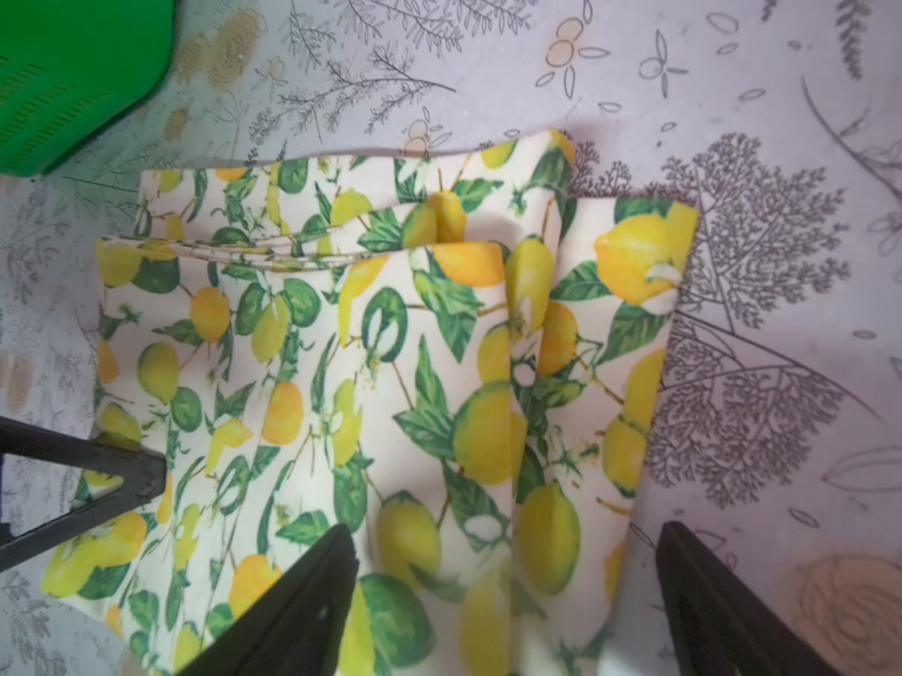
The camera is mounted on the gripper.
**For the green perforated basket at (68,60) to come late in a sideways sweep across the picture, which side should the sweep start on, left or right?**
right

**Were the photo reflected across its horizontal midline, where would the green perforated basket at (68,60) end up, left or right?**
left

